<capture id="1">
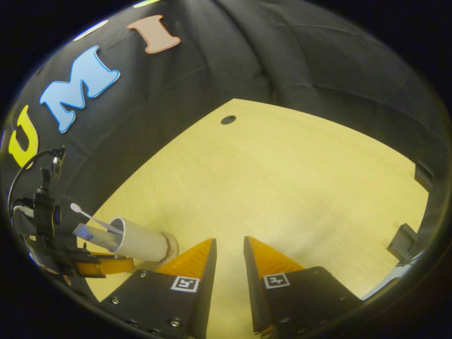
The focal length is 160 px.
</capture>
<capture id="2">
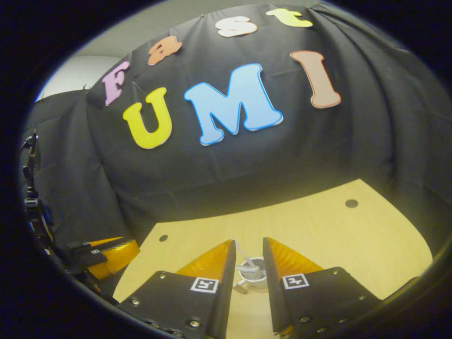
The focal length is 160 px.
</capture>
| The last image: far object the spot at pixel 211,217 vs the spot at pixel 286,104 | spot at pixel 211,217 |
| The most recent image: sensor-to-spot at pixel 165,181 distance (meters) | 0.711 |
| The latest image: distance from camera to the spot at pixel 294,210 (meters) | 0.540 |
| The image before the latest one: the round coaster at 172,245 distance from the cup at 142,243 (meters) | 0.074 |
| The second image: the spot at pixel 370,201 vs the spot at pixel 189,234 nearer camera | spot at pixel 370,201 |
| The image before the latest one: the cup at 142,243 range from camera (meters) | 0.194 |
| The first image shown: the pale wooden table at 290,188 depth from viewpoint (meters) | 0.275 |
